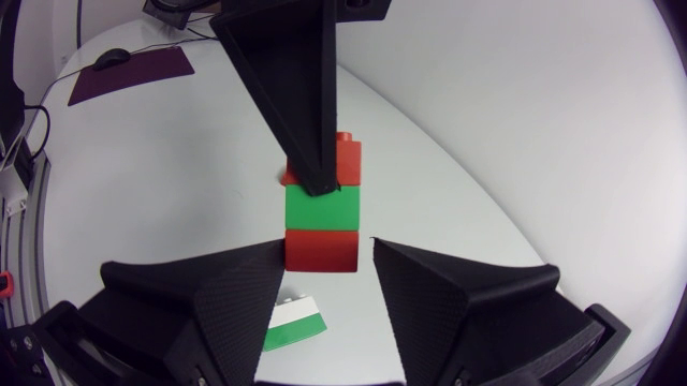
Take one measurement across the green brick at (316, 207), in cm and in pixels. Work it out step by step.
True size ≈ 3.1 cm
Edges: (286, 207), (359, 207)
Size in the image = 359 - 286 = 73 px
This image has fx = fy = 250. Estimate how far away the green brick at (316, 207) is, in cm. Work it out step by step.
Depth = focal length · true size / size in the image = 250 · 3.1 / 73 = 10.6 cm
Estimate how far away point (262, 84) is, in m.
0.092
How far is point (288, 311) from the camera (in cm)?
20.2
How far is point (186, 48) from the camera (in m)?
0.587
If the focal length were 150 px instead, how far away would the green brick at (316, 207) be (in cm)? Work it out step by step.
Depth = focal length · true size / size in the image = 150 · 3.1 / 73 = 6.4 cm
